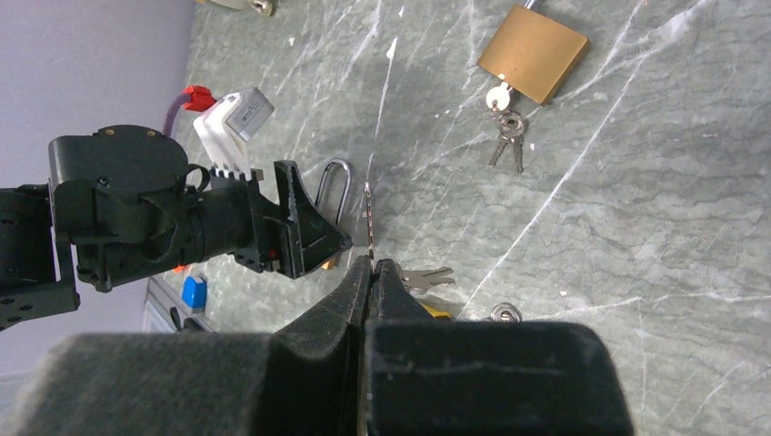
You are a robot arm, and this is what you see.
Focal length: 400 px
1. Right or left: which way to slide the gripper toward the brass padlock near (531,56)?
Right
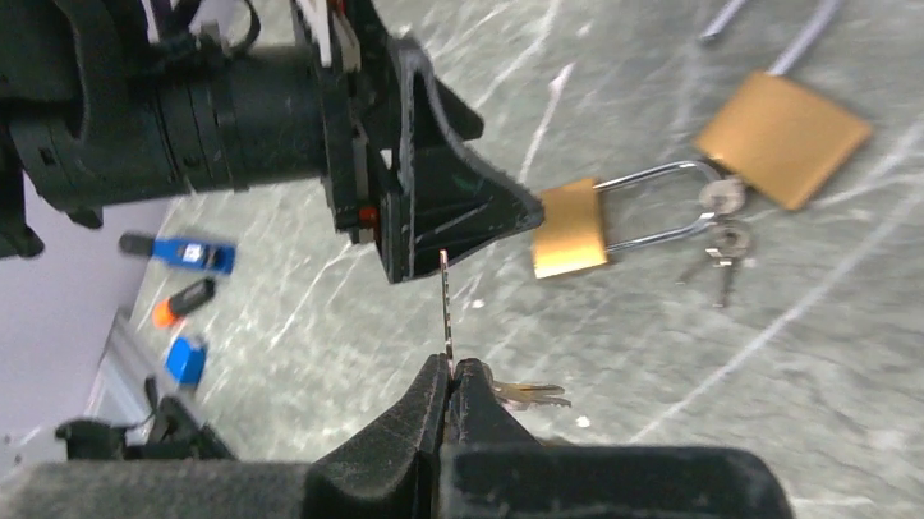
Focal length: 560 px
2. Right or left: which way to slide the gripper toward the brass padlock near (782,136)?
Right
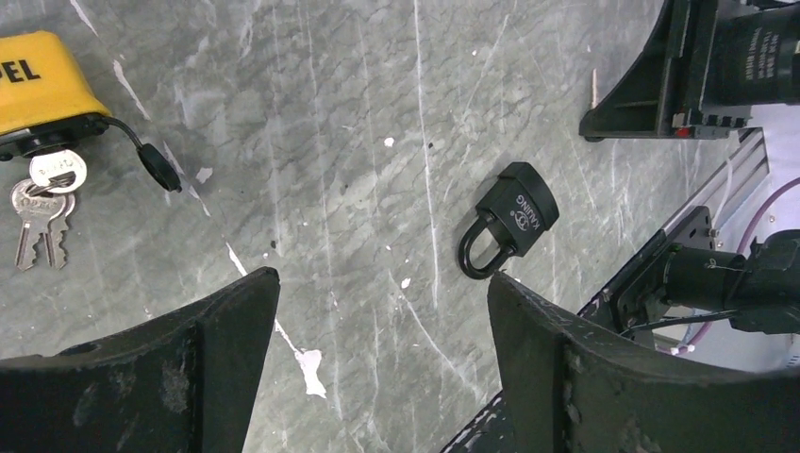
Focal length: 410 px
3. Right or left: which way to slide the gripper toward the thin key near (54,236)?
Left
